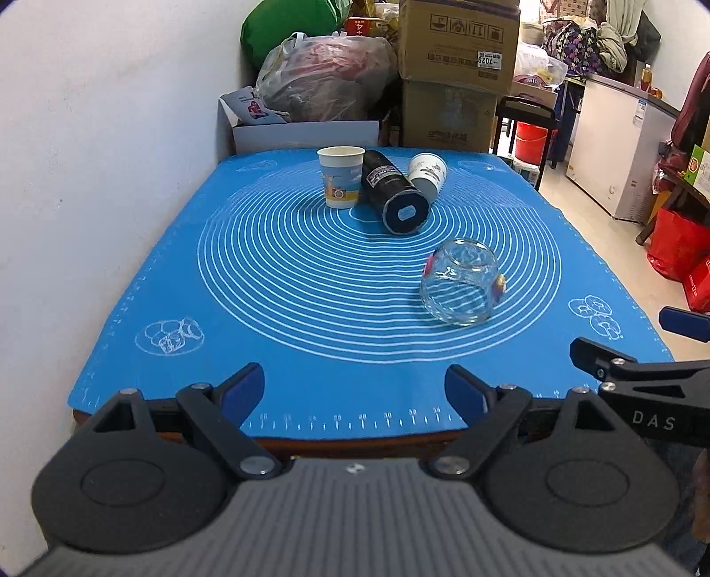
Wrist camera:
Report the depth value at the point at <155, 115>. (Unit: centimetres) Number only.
40.9
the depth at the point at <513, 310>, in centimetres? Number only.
32.5
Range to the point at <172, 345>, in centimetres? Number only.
29.0
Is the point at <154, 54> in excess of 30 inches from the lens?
no
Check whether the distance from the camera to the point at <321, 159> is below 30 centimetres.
no
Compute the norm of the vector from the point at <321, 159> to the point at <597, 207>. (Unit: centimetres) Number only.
197.8
